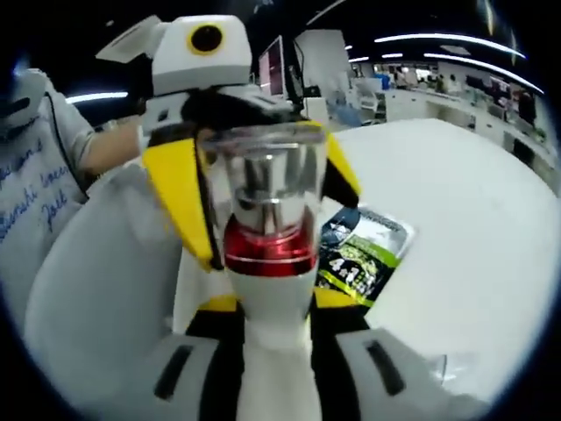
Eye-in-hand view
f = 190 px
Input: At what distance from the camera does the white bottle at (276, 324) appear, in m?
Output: roughly 0.082 metres
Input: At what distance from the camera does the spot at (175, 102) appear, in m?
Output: roughly 0.095 metres
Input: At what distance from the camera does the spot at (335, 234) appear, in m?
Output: roughly 0.227 metres
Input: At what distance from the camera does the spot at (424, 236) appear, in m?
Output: roughly 0.181 metres
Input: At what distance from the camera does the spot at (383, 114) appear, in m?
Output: roughly 2.554 metres
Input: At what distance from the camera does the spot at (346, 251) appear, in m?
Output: roughly 0.201 metres
